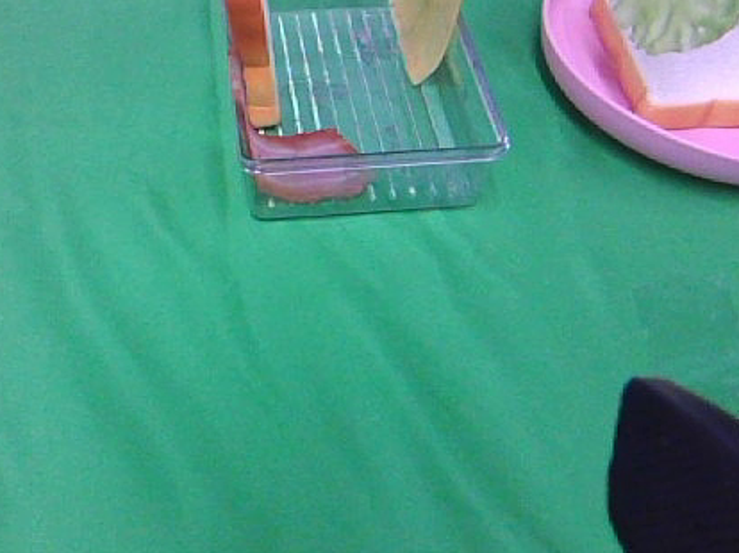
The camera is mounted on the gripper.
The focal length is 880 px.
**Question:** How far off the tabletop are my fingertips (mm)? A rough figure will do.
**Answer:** 243

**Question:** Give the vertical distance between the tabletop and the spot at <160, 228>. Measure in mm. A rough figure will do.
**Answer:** 0

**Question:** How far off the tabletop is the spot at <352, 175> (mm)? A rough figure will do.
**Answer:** 32

